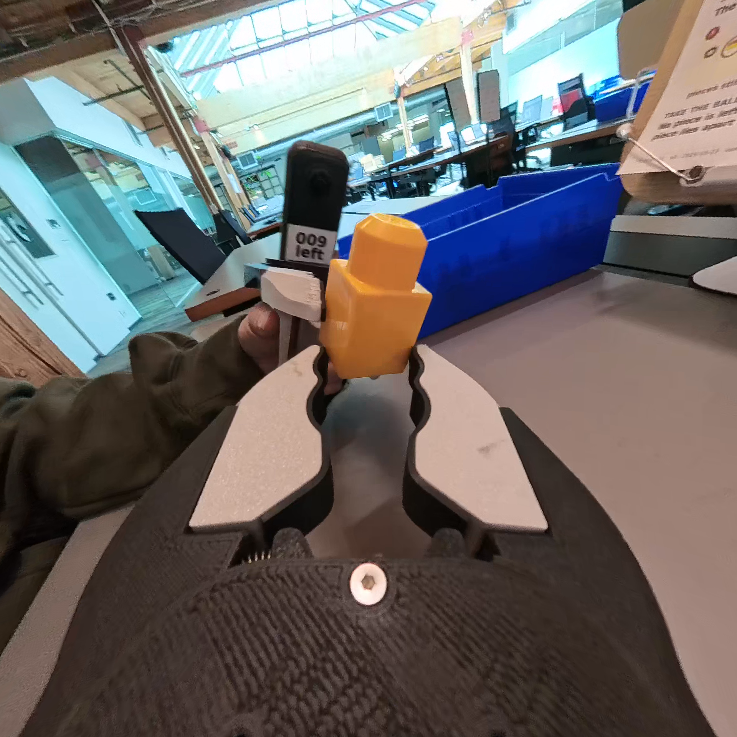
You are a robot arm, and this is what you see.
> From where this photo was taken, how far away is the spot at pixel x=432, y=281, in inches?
around 12.3 inches
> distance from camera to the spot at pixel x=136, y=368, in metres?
around 0.283 metres
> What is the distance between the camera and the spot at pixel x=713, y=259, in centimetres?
around 30.7 centimetres
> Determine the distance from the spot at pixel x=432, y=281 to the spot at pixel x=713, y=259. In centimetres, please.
around 27.8 centimetres
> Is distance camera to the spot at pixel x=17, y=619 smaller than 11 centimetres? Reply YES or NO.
NO
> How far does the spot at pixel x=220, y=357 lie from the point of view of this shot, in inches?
around 10.7 inches
